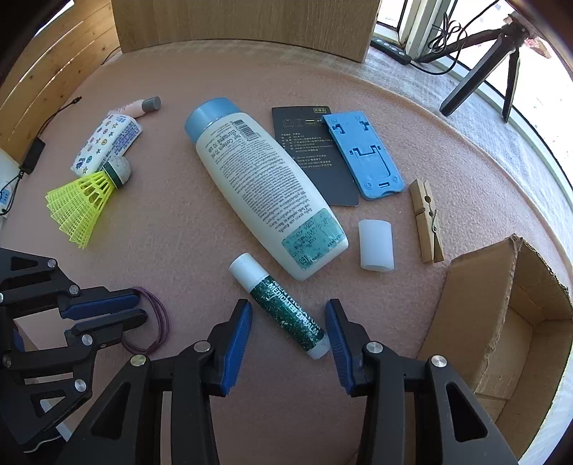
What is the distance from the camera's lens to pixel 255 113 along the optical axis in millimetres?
160

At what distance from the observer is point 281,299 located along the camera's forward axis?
0.11 meters

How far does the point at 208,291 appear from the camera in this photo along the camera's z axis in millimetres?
128

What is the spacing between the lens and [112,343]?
0.09 metres

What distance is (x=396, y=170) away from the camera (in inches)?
5.53

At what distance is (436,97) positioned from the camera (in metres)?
0.17

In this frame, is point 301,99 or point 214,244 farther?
point 301,99

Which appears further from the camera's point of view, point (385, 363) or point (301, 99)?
point (301, 99)

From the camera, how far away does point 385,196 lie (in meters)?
0.14

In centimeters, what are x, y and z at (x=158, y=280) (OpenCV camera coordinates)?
(-8.7, 2.2, 13.0)

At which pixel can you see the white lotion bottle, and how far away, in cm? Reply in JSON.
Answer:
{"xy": [265, 193], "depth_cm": 11.4}

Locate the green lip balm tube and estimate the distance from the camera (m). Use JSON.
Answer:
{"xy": [287, 308], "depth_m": 0.112}

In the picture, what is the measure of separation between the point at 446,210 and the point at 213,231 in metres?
0.17

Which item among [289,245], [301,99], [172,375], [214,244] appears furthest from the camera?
[301,99]

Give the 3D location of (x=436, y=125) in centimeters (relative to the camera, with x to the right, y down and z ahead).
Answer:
(14.8, -12.3, 15.8)

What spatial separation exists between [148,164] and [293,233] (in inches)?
5.67

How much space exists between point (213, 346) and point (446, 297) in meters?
0.14

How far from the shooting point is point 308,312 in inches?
4.91

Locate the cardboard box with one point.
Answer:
[501, 304]

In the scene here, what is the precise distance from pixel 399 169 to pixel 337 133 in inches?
2.12
